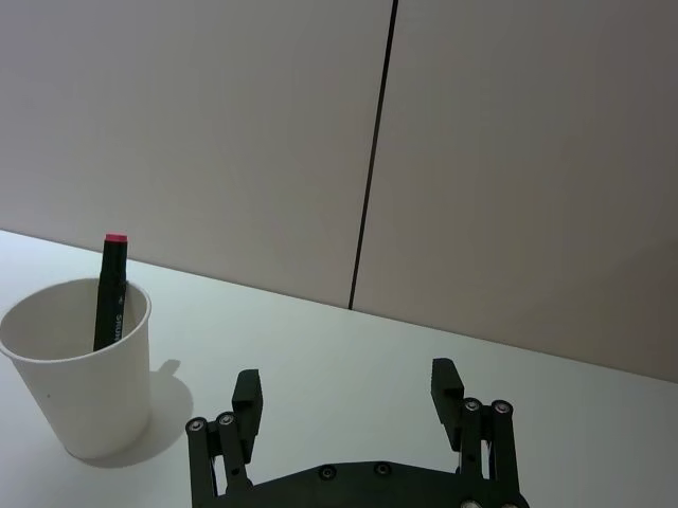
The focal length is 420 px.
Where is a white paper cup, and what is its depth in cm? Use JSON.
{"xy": [92, 396], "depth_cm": 26.7}
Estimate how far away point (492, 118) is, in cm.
36.3
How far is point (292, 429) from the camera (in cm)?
36.0
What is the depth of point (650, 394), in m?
0.439
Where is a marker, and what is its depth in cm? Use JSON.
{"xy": [113, 277], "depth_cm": 30.3}
